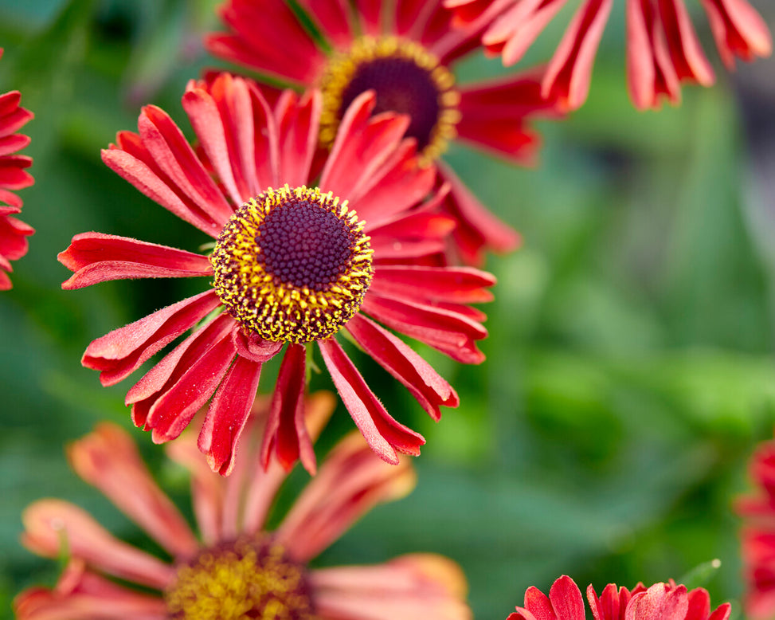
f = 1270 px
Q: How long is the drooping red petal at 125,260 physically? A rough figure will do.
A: Physically, the drooping red petal at 125,260 is about 0.02 m in length.
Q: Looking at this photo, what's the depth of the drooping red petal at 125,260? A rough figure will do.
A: The drooping red petal at 125,260 sits 0.17 m from the camera.
